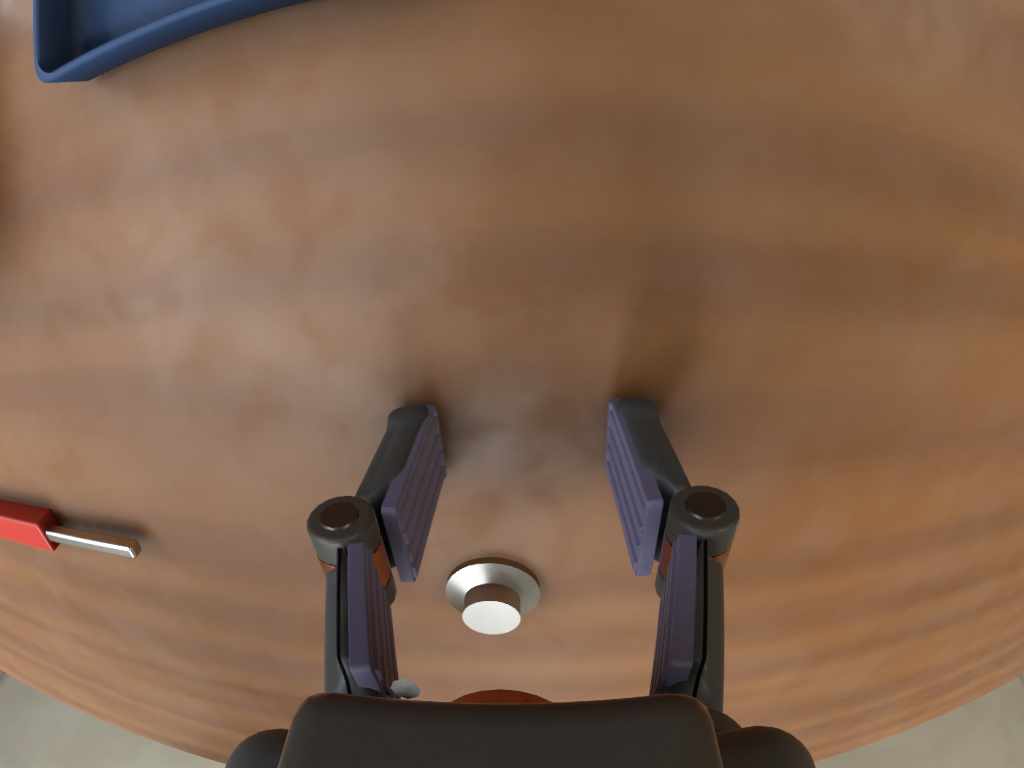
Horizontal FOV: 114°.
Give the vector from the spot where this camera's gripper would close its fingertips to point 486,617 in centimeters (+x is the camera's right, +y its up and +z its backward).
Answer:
(-1.2, -5.9, -3.1)

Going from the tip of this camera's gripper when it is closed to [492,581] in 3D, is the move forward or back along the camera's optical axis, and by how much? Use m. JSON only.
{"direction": "forward", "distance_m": 0.033}

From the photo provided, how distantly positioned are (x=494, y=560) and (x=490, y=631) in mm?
28

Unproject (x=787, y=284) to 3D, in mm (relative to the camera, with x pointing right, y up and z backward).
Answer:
(74, 27, -123)

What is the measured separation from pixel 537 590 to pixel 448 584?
0.03 metres

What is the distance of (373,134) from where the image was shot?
4.28 inches

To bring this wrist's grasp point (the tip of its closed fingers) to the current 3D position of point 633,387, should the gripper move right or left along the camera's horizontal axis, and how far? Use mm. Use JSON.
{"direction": "right", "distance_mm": 30}

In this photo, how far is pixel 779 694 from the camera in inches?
8.97

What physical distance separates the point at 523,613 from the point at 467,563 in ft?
0.10

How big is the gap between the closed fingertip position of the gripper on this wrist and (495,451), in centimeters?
1.7

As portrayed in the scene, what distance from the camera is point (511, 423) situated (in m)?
0.14

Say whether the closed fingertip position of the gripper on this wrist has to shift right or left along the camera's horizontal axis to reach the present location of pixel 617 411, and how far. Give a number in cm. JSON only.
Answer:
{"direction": "right", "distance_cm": 2.5}

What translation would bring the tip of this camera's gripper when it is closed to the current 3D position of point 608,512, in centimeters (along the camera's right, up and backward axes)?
(2.8, -2.0, -2.5)

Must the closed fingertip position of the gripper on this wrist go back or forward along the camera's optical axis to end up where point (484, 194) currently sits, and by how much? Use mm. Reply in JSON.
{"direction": "back", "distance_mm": 19}

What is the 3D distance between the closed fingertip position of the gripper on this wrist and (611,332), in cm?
4.2

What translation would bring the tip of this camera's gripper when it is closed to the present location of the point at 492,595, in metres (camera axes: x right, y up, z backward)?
(-0.010, -0.049, -0.028)

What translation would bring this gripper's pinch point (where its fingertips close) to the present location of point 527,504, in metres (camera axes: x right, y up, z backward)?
(0.002, -0.016, -0.024)

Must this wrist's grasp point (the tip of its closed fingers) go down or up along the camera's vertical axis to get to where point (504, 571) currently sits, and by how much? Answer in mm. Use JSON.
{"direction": "down", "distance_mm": 42}

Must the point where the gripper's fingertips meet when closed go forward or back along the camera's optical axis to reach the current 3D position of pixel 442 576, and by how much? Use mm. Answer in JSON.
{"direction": "forward", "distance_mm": 41}

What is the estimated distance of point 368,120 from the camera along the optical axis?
0.351 feet
